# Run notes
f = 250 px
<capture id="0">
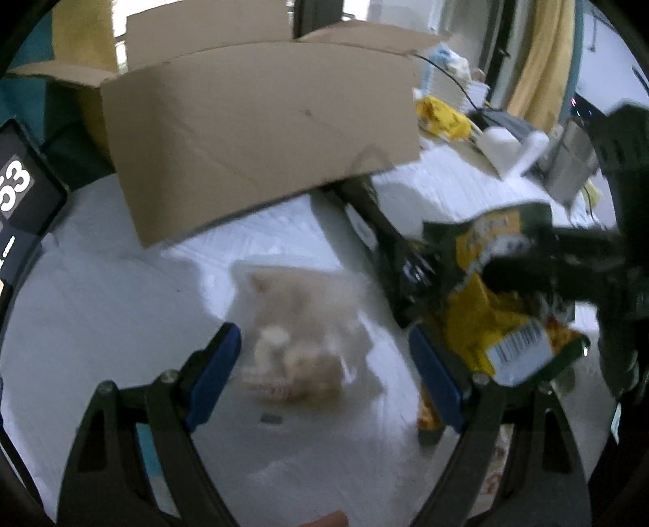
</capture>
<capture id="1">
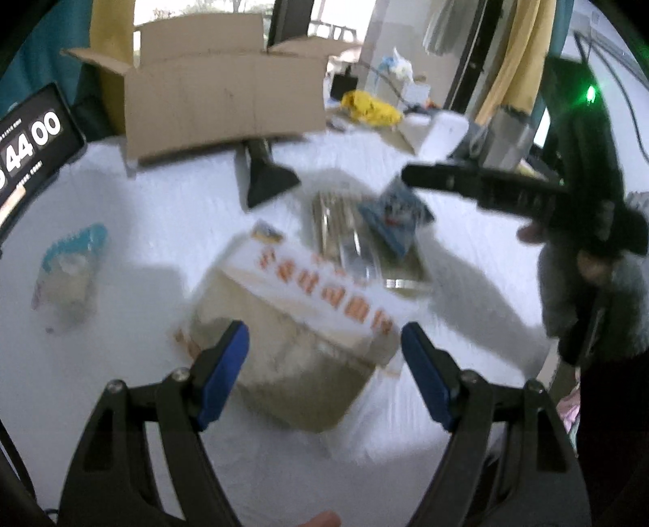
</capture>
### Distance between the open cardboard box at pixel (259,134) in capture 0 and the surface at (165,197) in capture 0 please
6.7 cm

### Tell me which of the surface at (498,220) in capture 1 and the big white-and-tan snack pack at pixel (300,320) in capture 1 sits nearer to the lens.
The big white-and-tan snack pack at pixel (300,320) in capture 1

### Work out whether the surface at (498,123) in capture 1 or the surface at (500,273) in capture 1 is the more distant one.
The surface at (498,123) in capture 1

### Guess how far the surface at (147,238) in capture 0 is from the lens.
11.9 cm

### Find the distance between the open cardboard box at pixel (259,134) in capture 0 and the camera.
13.3 cm

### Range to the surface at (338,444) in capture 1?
10.8 cm

